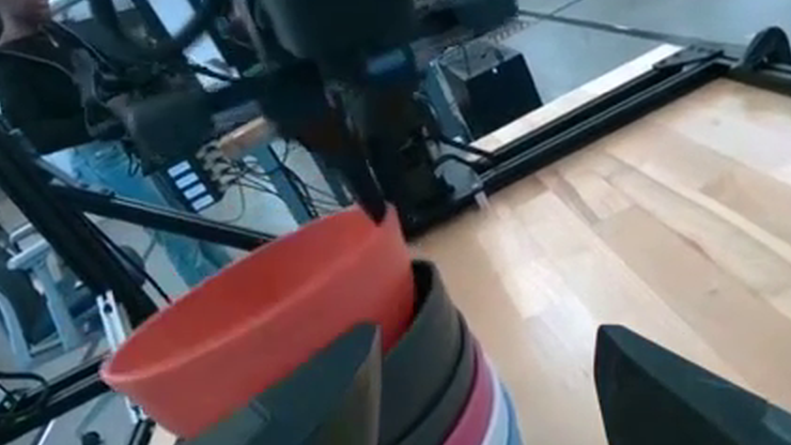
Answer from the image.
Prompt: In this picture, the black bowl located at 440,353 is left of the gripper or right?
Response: Looks like left.

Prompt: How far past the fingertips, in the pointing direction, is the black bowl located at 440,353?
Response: 0.132 m.

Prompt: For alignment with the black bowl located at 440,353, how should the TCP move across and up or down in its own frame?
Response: Move the gripper 0.011 m to the left and 0.078 m down.

